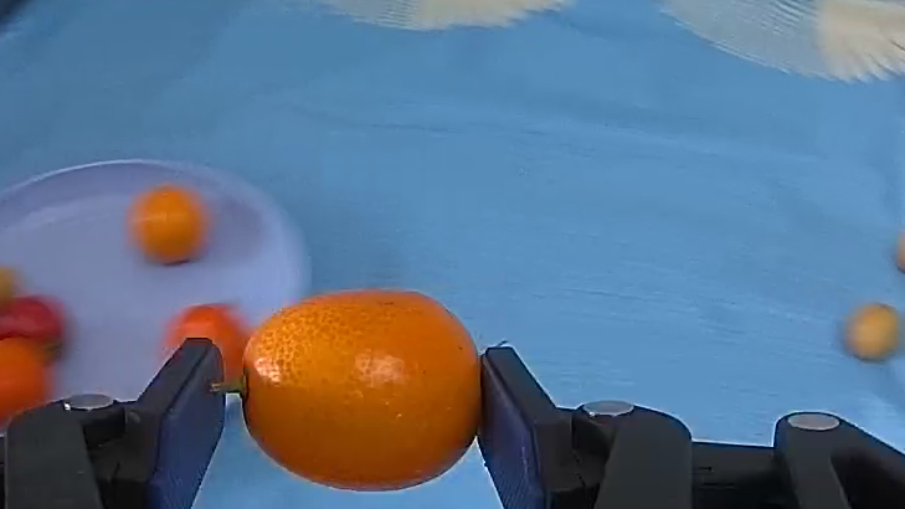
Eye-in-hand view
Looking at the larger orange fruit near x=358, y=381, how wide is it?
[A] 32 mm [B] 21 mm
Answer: A
